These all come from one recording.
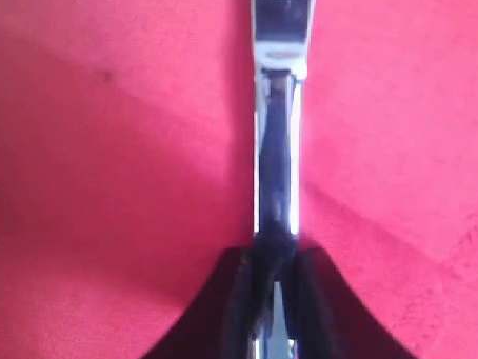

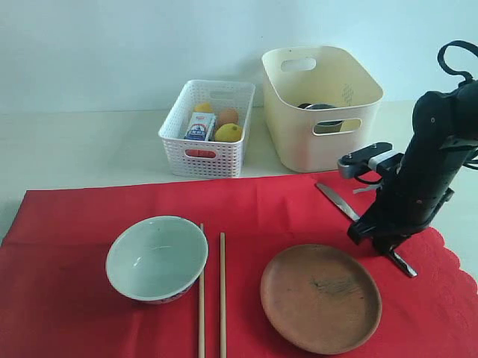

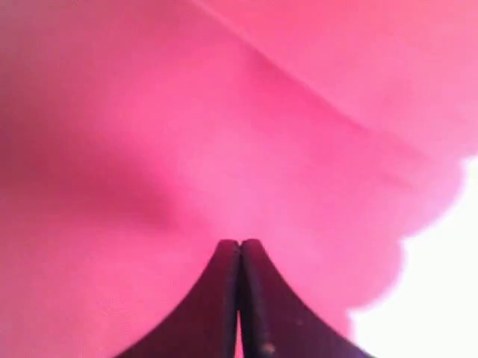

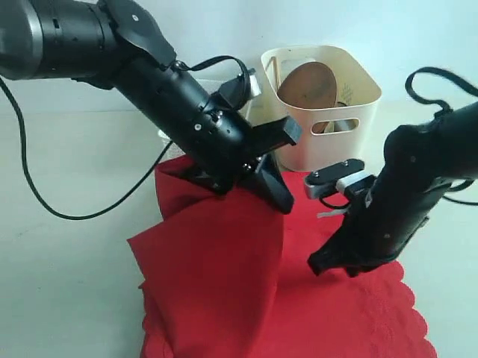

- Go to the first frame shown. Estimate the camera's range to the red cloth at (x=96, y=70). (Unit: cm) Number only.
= 10.6
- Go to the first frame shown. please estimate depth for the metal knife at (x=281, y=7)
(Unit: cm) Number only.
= 9.7
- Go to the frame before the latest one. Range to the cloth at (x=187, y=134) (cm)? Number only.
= 12.6
